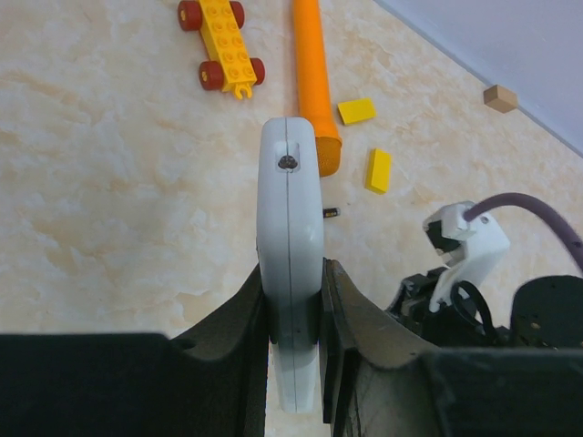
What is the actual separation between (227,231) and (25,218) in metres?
0.16

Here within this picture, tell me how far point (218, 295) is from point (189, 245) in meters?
0.05

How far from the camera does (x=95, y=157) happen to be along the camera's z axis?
0.33 m

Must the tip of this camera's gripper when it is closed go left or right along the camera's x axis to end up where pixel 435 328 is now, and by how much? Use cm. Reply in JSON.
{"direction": "right", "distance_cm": 10.2}

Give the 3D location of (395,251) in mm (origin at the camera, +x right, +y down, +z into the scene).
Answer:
(124, 40, 466)

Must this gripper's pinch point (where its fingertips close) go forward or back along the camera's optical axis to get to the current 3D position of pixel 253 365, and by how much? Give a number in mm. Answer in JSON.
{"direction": "back", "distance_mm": 57}

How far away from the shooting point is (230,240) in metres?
0.37

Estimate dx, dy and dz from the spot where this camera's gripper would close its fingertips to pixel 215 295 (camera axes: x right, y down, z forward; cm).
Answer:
(-7.2, 5.0, 20.5)

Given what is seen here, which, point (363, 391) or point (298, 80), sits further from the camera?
point (298, 80)

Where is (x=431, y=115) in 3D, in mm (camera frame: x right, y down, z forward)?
(197, -146, 549)

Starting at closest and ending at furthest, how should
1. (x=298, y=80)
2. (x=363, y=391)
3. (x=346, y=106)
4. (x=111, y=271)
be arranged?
(x=363, y=391), (x=111, y=271), (x=298, y=80), (x=346, y=106)

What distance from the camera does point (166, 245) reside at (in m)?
0.34

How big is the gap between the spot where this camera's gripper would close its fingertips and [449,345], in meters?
0.18

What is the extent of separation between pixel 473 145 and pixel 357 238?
275 mm

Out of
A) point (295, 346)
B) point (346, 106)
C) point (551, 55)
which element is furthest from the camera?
point (551, 55)

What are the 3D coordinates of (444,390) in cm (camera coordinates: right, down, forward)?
(1.4, 1.6, 3.7)

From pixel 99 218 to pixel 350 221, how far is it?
0.828 feet

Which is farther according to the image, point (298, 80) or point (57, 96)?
point (298, 80)

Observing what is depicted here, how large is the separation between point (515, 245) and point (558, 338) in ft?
1.40

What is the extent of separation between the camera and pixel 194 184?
367 millimetres

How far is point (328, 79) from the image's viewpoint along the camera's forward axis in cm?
47.1

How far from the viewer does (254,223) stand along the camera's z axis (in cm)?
38.7

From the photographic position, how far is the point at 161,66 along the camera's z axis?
37.6 centimetres

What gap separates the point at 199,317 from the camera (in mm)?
345

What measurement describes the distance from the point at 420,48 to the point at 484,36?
0.11 metres

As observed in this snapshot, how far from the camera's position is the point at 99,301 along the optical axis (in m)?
0.31
